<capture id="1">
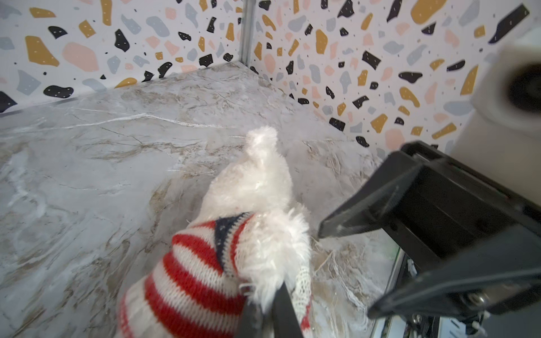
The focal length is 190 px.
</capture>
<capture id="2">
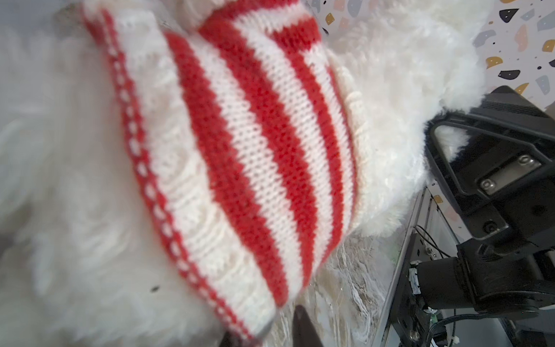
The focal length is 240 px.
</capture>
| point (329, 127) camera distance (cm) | 8.4 |
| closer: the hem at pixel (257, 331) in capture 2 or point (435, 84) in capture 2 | hem at pixel (257, 331) in capture 2 |
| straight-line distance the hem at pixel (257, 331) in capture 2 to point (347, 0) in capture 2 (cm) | 69.4 |
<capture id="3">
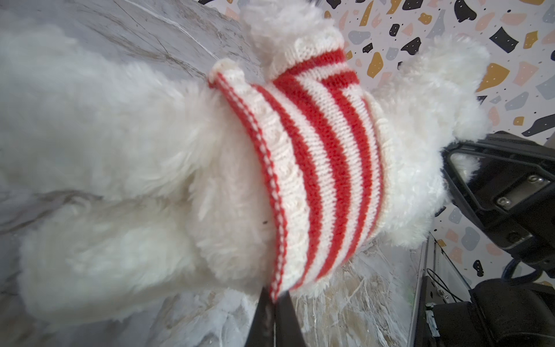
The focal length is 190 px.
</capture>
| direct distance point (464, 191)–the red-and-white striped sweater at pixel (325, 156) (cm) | 15.4 |
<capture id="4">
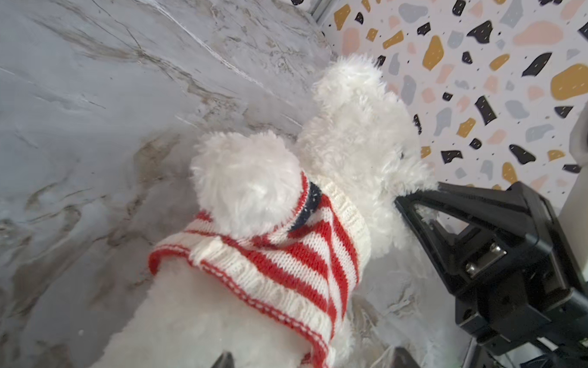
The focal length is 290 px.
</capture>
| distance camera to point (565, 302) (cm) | 13.6 |
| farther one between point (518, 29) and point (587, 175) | point (518, 29) |
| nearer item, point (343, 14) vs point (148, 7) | point (148, 7) |
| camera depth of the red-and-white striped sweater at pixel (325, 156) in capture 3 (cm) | 7.8 |
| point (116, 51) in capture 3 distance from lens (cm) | 23.0 |
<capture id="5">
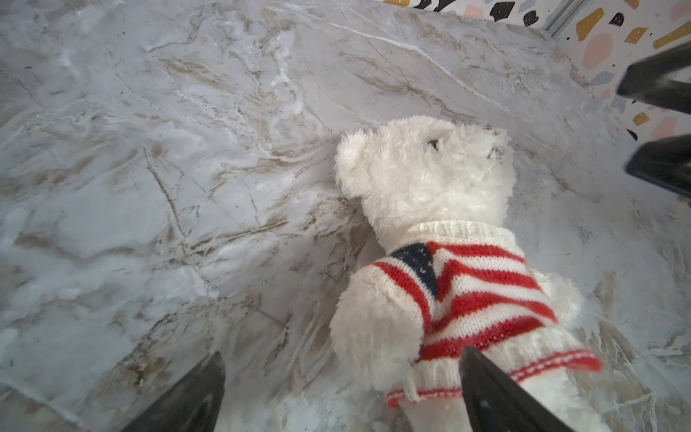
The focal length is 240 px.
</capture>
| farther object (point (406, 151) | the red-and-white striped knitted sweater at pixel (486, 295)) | point (406, 151) |
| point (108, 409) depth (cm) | 14.6 |
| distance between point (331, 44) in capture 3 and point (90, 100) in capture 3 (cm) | 9.8 |
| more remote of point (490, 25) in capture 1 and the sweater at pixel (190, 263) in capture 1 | point (490, 25) in capture 1 |
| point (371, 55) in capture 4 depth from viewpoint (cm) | 71.2 |
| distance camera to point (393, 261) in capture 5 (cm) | 14.0 |
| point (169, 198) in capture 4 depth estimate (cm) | 26.7 |
